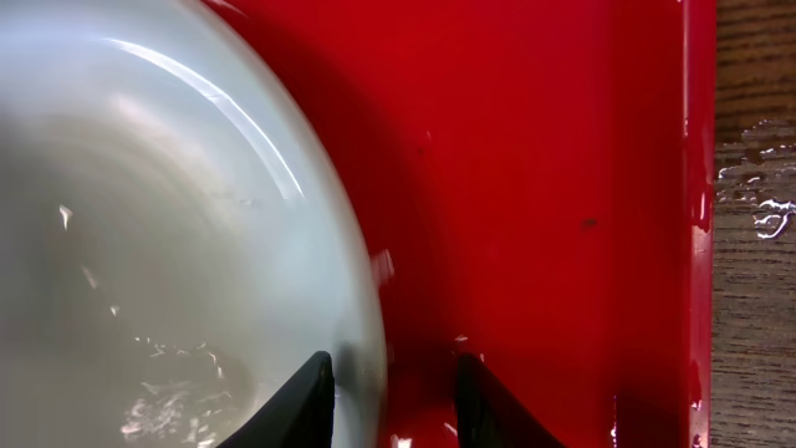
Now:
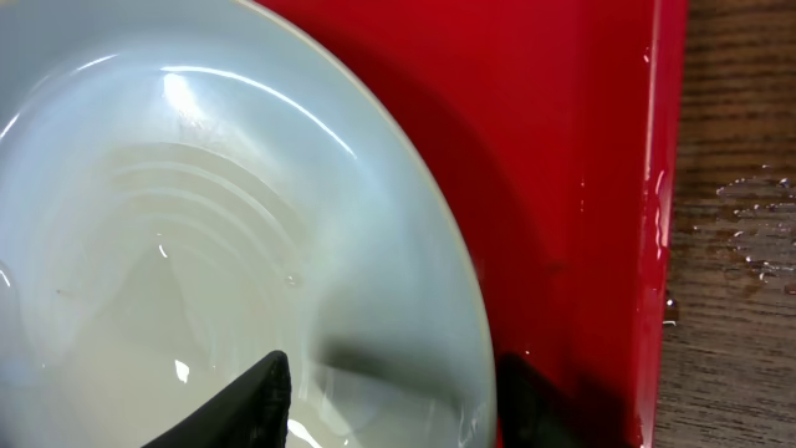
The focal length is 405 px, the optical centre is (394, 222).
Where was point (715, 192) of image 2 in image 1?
[739, 136]
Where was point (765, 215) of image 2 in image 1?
[788, 155]
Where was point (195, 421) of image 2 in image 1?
on the gripper
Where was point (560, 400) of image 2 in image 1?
on the gripper
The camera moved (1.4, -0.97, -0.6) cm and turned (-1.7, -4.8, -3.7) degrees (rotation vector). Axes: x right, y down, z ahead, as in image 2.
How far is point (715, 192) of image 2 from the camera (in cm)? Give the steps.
In image 1: (739, 136)
Lens distortion: small
With the camera's turn undone = (739, 136) rotated by (1.7, 4.8, 3.7) degrees = (811, 141)
Disparity in x = 811 - 715 = 96 px
Pixels from centre = 811 - 394 = 417 px
Depth = (focal length · move right - pixels from centre · move ahead) / disparity = (405 · 1.4 - 417 · (-0.6)) / 96 = (567 - (-250.2)) / 96 = 817.2 / 96 = 8.5 cm
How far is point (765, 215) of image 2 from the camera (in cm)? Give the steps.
In image 1: (788, 155)
Lens distortion: small
With the camera's turn undone = (788, 155) rotated by (1.7, 4.8, 3.7) degrees = (867, 165)
Disparity in x = 867 - 765 = 102 px
Pixels from centre = 867 - 394 = 473 px
Depth = (focal length · move right - pixels from centre · move ahead) / disparity = (405 · 1.4 - 473 · (-0.6)) / 102 = (567 - (-283.8)) / 102 = 850.8 / 102 = 8.3 cm
